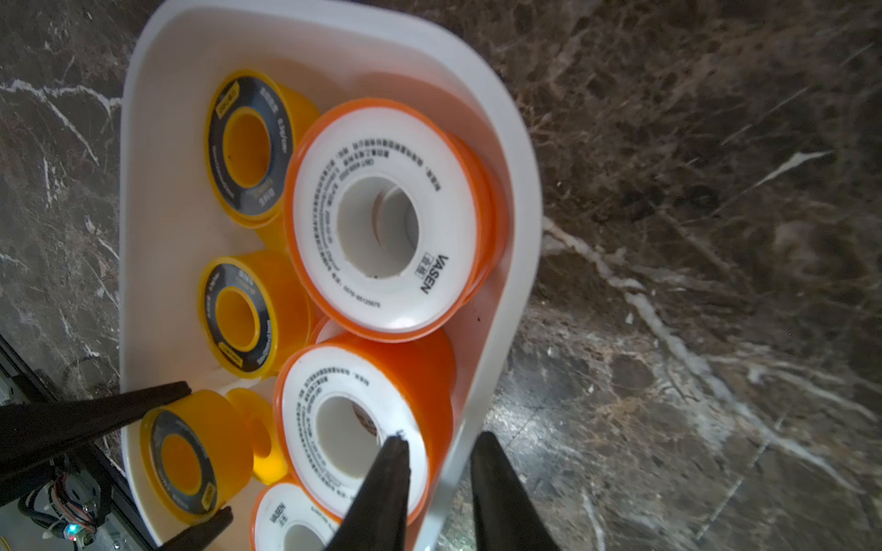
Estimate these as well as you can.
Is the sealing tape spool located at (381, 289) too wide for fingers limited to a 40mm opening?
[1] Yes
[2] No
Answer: 1
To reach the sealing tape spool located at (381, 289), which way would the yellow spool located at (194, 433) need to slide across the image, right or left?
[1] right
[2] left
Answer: 1
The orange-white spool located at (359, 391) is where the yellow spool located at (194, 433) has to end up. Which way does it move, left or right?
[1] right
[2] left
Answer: 1
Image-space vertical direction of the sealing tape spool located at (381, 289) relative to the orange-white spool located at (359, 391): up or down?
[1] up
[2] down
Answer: 1
